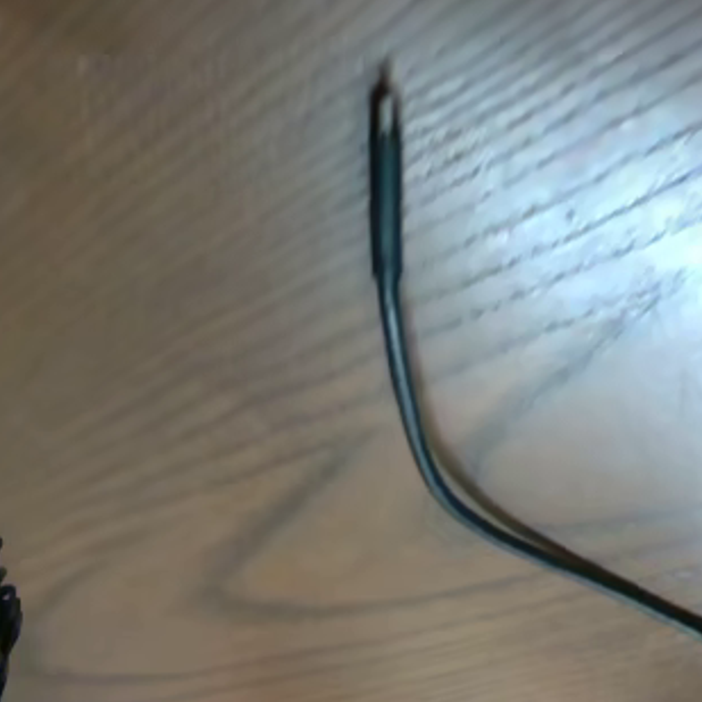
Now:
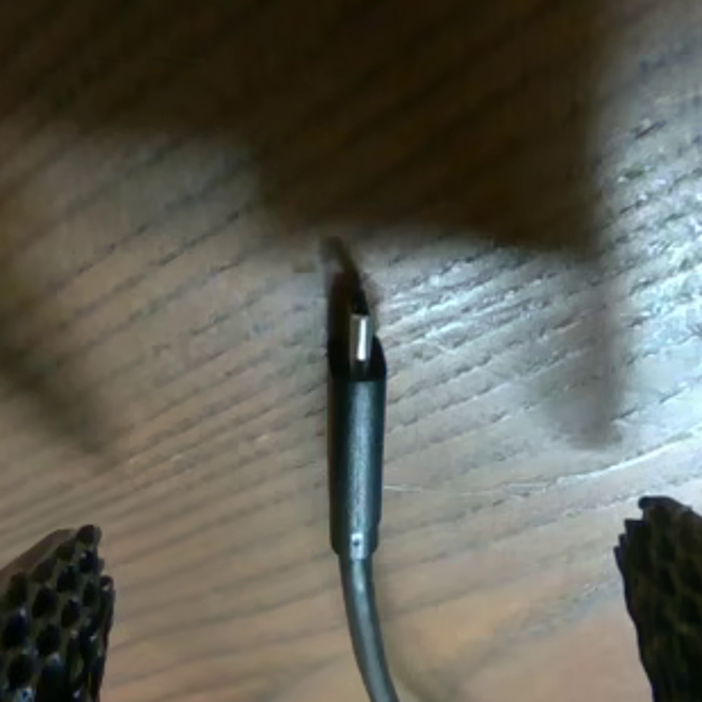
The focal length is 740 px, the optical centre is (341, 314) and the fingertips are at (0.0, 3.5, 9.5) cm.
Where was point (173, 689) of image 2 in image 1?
[262, 460]
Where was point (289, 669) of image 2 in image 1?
[349, 438]
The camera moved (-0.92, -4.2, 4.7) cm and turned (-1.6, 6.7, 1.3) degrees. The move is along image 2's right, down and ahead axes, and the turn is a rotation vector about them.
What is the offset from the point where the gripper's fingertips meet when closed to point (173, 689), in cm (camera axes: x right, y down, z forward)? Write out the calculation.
Match in image 1: (262, 460)
Lens distortion: small
Corrected for the turn = (262, 460) rotated by (1.6, -6.7, -1.3) degrees = (177, 444)
Shift in y = 444 - 689 = -245 px
Pixels from centre = 444 - 314 = 130 px
Depth = (focal length * move down - pixels from centre * move ahead) / shift = (740 * (-4.2) - 130 * 4.7) / (-245) = (-3108 - 611) / (-245) = -3719 / (-245) = 15.2 cm
Right of the camera = (x - centre x) * depth / focal length = (173 - 341) * 15.2 / 740 = -3.5 cm
Down from the camera = (y - centre y) * depth / focal length = (689 - 314) * 15.2 / 740 = 7.7 cm
From the fingertips = (right, down, depth) - fingertips = (-3.5, 7.7, 15.2) - (0.0, 3.5, 9.5) = (-3.5, 4.2, 5.7) cm
Is that point where the fingertips would close? no
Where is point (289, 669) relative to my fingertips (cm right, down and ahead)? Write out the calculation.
Match in image 1: (349, 438)
Lens distortion: small
Corrected for the turn = (349, 438) rotated by (1.6, -6.7, -1.3) degrees = (265, 418)
Shift in y = 418 - 669 = -251 px
Pixels from centre = 418 - 314 = 104 px
Depth = (focal length * move down - pixels from centre * move ahead) / shift = (740 * (-4.2) - 104 * 4.7) / (-251) = (-3108 - 488.8) / (-251) = -3596.8 / (-251) = 14.3 cm
Right of the camera = (x - centre x) * depth / focal length = (289 - 341) * 14.3 / 740 = -1.0 cm
Down from the camera = (y - centre y) * depth / focal length = (669 - 314) * 14.3 / 740 = 6.9 cm
From the fingertips = (right, down, depth) - fingertips = (-1.0, 6.9, 14.3) - (0.0, 3.5, 9.5) = (-1.0, 3.4, 4.8) cm
Is that point where the fingertips would close? no
